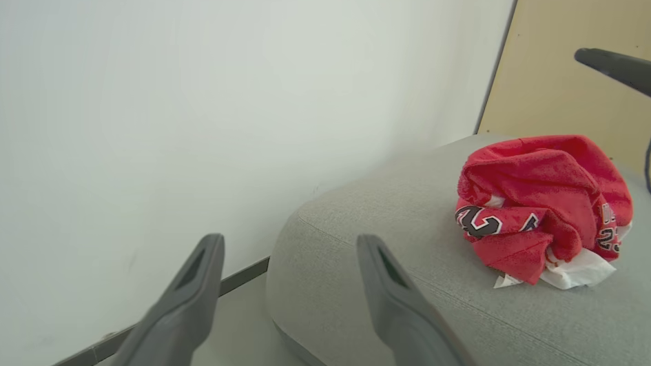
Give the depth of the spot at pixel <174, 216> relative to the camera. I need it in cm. 69.5 centimeters
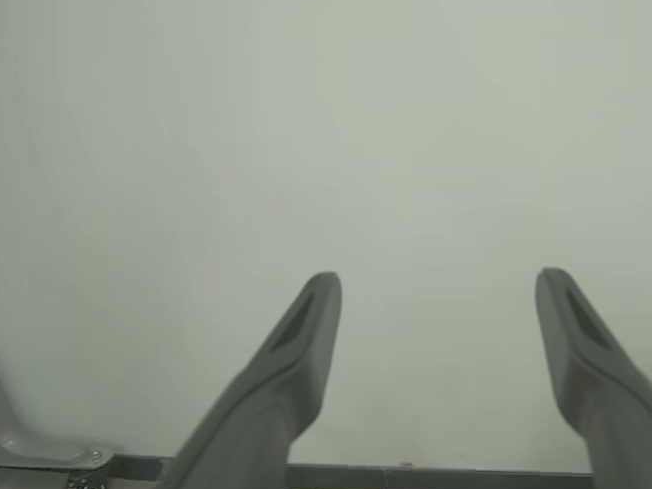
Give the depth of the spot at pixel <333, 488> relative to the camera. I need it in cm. 80.2 centimeters
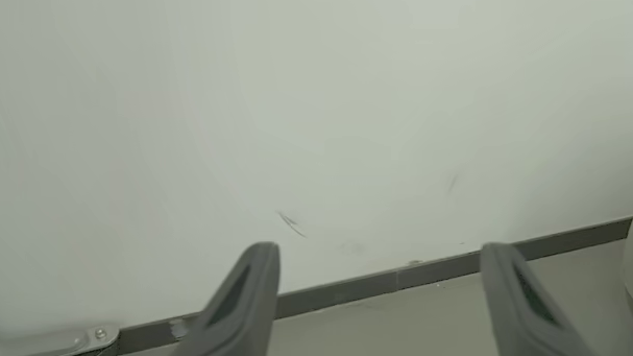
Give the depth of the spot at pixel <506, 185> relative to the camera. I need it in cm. 85.8 centimeters
